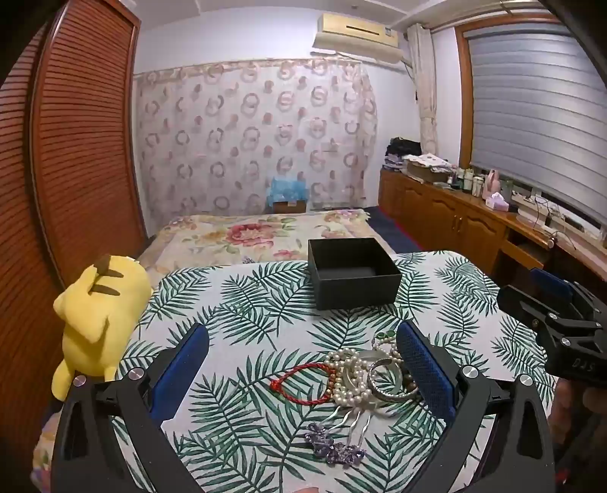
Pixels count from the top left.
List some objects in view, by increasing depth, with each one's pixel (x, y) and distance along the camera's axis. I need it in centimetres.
1. purple flower hairpin: [323, 445]; 16.1 cm
2. silver bangle: [381, 395]; 19.4 cm
3. red cord bracelet: [275, 385]; 22.6 cm
4. white pearl necklace: [343, 360]; 25.0 cm
5. black open box: [347, 273]; 42.8 cm
6. tissue box: [496, 201]; 107.9 cm
7. wooden cabinet: [480, 236]; 116.4 cm
8. wooden cabinet: [441, 223]; 152.1 cm
9. patterned curtain: [213, 138]; 180.2 cm
10. blue plastic bag: [279, 190]; 212.0 cm

